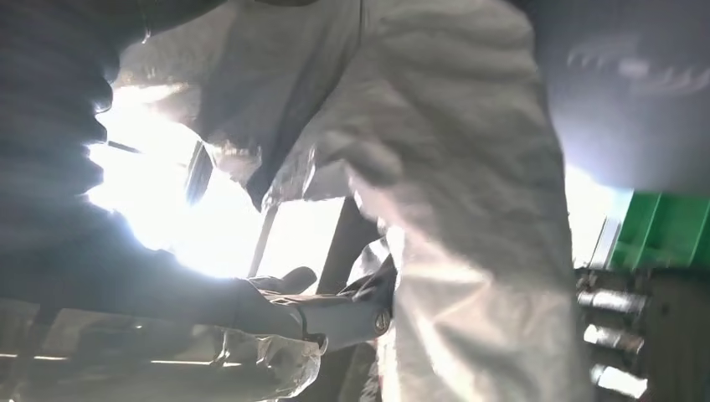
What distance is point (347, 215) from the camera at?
30 cm
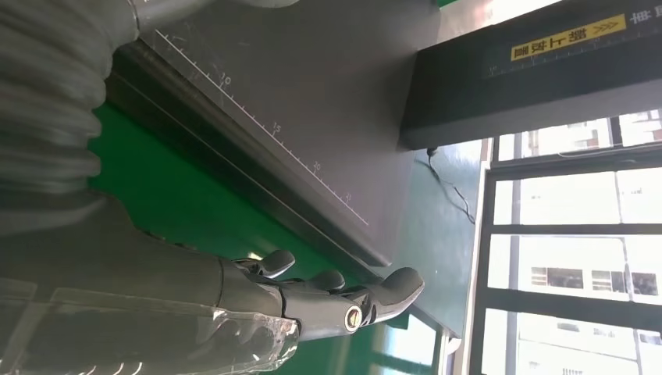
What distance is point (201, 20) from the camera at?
21 cm
